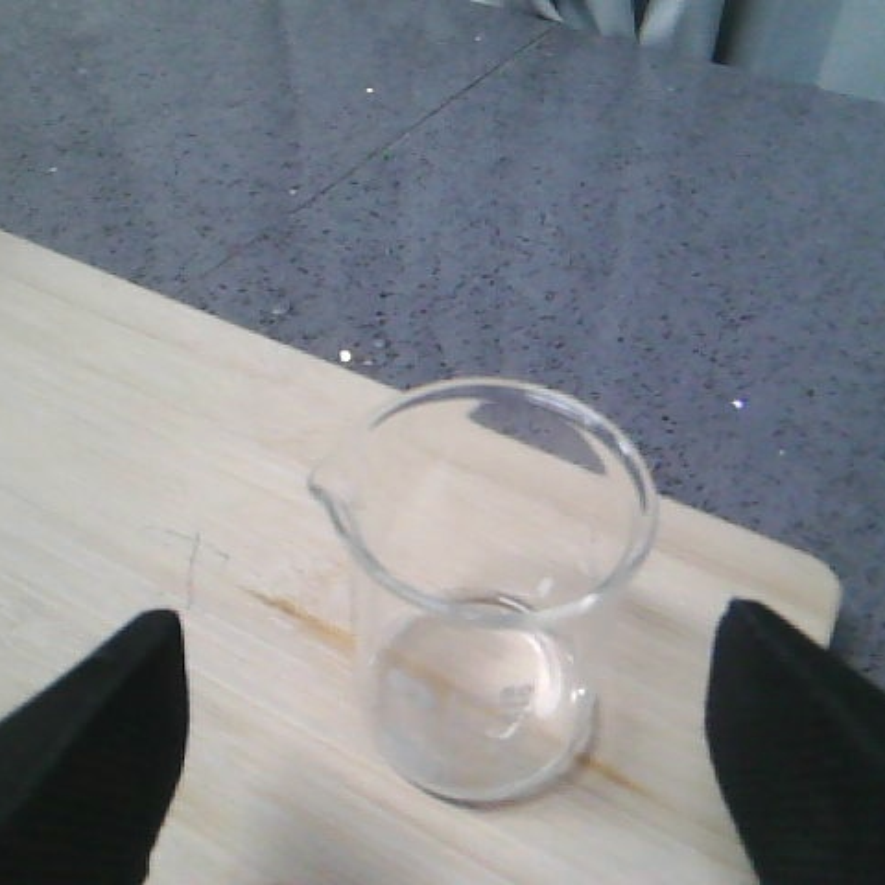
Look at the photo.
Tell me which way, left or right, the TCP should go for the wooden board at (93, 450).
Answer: Hmm, left.
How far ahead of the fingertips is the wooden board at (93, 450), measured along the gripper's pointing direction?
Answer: Around 10.6 centimeters to go.
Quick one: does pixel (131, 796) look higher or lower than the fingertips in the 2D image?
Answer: In the 2D image, pixel (131, 796) appears lower than the fingertips.
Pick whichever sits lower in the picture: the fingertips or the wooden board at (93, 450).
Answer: In the picture, the fingertips appear lower than the wooden board at (93, 450).
